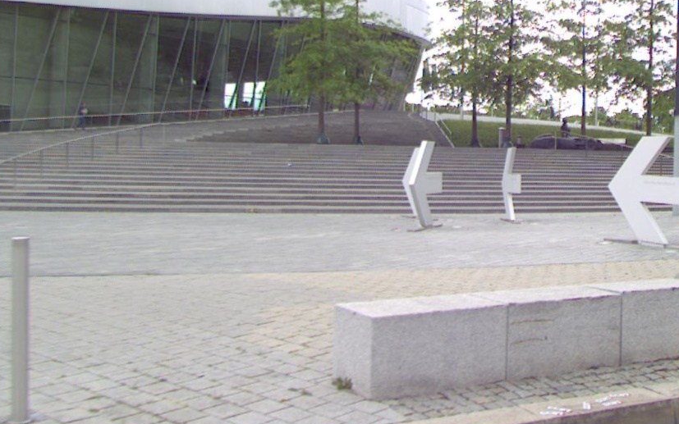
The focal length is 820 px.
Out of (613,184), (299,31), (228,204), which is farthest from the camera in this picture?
(299,31)

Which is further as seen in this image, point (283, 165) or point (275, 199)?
point (283, 165)

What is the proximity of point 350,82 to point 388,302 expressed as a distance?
3206 cm

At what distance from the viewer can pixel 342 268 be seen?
9.80 m

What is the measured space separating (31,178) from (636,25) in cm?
3132

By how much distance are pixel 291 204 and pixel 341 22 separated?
16698mm

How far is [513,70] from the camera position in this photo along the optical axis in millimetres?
37460

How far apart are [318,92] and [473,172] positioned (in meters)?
12.8

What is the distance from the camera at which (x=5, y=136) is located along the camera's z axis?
45.1 meters

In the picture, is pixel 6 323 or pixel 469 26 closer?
pixel 6 323

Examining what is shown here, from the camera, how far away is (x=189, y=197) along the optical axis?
2470 cm

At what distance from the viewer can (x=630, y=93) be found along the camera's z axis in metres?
43.3

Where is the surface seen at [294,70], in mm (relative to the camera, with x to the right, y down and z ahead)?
(-1996, -6388, 38384)

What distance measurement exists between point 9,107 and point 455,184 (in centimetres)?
3410

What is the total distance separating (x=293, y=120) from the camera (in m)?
54.3

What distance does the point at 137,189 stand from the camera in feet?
84.5

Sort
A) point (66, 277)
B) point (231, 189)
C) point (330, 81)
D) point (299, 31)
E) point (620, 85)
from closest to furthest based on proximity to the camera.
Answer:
point (66, 277), point (231, 189), point (330, 81), point (299, 31), point (620, 85)

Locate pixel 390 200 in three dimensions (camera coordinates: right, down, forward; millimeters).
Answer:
(1554, -339, 24247)

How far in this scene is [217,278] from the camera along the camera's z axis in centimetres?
912

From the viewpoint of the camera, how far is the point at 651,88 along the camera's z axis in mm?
42994

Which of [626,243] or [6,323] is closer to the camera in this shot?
[6,323]

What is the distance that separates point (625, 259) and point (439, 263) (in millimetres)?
2629

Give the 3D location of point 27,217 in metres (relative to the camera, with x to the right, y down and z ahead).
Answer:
(-6.89, 0.10, 19.51)
